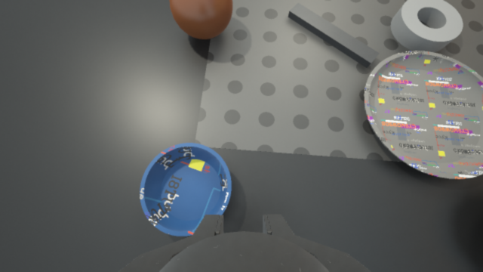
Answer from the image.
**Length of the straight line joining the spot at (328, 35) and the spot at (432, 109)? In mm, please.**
136 mm

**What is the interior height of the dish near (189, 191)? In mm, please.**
19 mm

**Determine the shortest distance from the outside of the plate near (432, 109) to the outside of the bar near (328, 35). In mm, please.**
8 mm

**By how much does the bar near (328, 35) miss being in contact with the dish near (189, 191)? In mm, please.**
189 mm

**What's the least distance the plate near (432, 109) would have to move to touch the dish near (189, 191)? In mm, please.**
144 mm

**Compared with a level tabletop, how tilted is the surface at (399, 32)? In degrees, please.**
90 deg

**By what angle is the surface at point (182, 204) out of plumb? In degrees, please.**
90 deg

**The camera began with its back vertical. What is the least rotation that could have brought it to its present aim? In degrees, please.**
71 deg

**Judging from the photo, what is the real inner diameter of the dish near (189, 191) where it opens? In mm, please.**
69 mm

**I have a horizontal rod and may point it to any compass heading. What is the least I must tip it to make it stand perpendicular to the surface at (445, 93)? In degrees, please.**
90 deg

